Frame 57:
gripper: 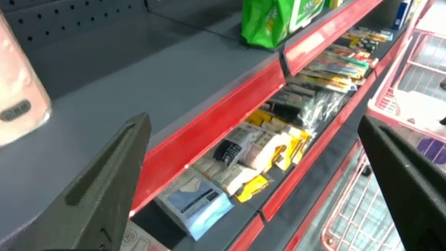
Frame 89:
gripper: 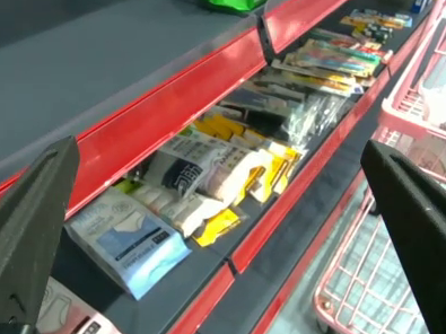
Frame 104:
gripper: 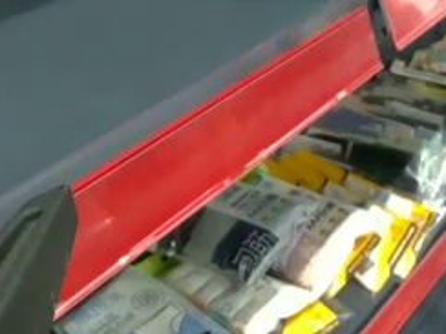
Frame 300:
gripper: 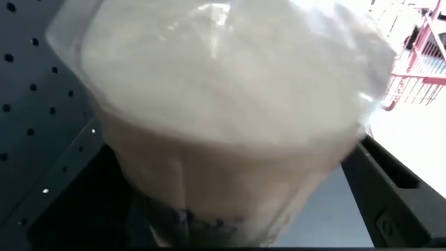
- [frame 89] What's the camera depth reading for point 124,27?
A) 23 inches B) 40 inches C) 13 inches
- C) 13 inches
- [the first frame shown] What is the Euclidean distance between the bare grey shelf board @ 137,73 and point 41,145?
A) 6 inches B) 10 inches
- A) 6 inches
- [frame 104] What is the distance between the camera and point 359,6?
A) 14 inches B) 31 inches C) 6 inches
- A) 14 inches
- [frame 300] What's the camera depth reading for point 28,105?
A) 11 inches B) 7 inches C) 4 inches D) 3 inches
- B) 7 inches
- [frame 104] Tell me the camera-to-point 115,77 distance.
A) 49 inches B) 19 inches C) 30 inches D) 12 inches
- D) 12 inches
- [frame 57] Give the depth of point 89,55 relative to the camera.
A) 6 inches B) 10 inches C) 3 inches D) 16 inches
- D) 16 inches
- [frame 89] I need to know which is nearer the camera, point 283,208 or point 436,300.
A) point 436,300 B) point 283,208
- A) point 436,300
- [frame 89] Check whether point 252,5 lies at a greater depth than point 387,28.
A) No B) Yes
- A) No
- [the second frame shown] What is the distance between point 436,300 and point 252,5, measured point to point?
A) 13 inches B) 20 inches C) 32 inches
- A) 13 inches
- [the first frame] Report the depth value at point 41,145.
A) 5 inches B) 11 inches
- B) 11 inches
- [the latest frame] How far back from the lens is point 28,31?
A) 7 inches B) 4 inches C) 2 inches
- A) 7 inches
